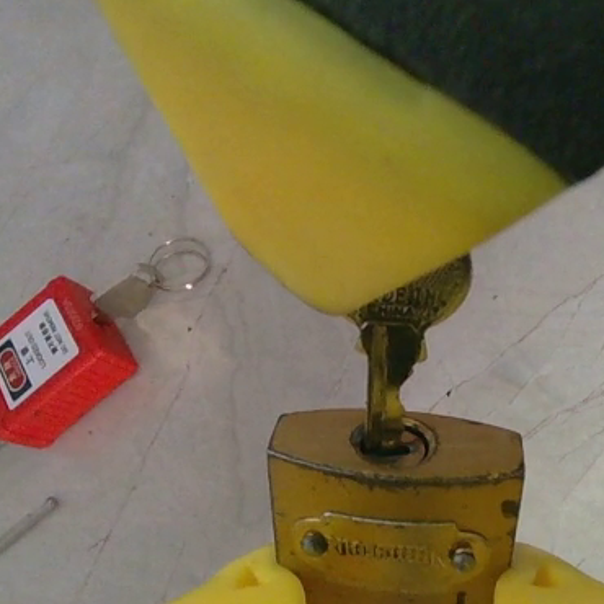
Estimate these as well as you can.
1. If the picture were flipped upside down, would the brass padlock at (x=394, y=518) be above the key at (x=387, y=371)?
yes
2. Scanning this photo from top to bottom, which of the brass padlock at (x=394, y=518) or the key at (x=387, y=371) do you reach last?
the brass padlock
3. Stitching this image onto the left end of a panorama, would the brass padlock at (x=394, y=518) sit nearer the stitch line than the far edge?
yes
